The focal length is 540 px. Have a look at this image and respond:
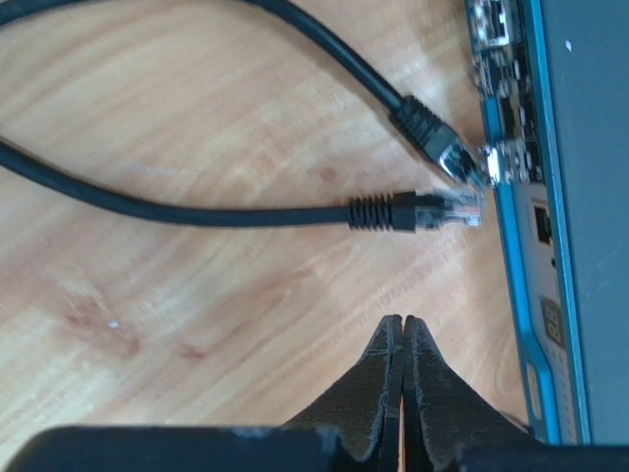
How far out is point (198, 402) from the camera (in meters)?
0.199

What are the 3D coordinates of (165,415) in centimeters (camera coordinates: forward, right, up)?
(19.9, -5.2, -6.4)

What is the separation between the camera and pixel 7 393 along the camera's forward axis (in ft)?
0.635

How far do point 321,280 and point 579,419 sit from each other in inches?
3.99

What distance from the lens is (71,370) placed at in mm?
194

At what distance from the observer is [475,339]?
0.670 feet

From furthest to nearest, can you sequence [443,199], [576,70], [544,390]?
[544,390], [443,199], [576,70]

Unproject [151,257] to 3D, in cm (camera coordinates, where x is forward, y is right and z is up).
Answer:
(19.0, -5.3, -0.8)

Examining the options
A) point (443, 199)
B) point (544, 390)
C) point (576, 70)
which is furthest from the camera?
point (544, 390)

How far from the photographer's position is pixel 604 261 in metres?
0.157

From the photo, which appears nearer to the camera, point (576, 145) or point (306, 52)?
point (576, 145)

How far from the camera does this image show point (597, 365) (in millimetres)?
163

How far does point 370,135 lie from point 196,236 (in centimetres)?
6.8

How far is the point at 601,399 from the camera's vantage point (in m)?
0.165

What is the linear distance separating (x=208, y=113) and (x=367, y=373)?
114 millimetres

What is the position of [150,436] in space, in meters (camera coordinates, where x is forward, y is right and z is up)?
(0.035, -0.010, -0.012)

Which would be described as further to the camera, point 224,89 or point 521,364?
point 521,364

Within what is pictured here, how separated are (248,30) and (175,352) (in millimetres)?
110

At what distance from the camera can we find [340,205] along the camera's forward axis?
192 millimetres

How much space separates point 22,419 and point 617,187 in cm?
20.8

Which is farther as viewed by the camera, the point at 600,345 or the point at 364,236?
the point at 364,236

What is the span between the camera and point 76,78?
0.179m

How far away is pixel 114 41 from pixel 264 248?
7.8 centimetres
